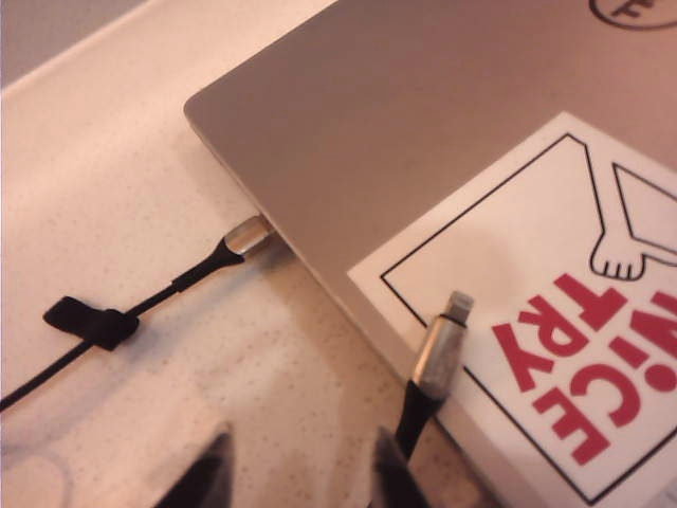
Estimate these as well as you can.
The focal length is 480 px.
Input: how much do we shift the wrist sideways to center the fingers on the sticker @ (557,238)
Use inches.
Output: right 2.7 in
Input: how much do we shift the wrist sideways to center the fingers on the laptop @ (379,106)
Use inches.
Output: right 0.8 in
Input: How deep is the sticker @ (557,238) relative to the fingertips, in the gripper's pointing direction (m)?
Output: 0.057 m
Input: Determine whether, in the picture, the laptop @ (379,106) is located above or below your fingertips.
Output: above
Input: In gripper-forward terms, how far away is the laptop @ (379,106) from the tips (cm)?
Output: 12.7 cm
